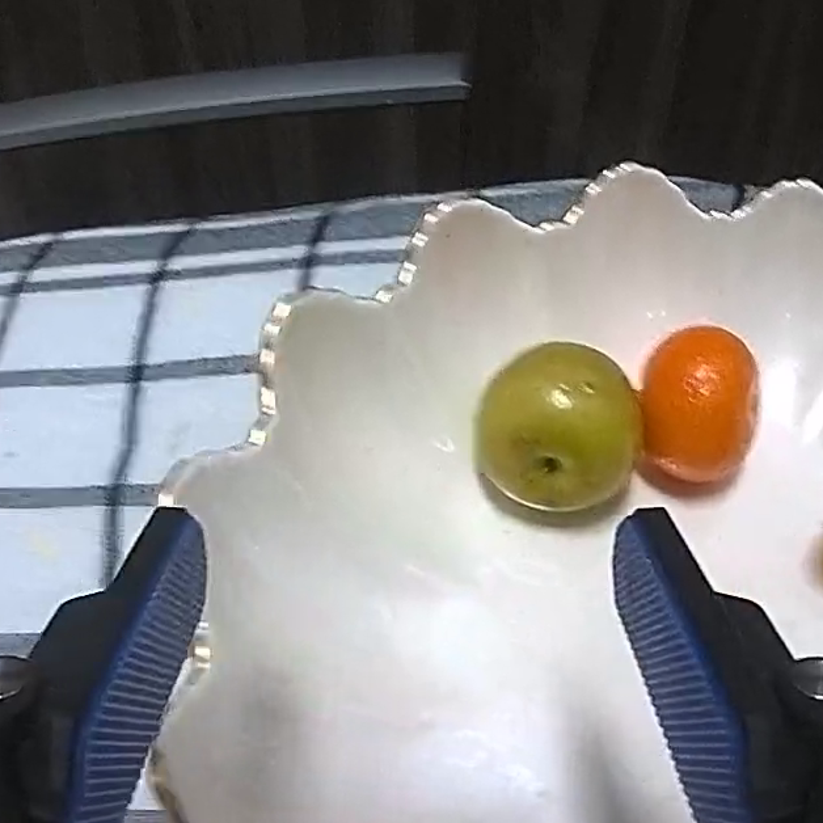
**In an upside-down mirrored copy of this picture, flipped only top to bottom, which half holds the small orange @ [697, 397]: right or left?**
Right

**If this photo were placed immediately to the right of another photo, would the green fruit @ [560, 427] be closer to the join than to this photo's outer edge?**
No

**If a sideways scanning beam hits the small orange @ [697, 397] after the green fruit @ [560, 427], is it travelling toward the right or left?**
Right

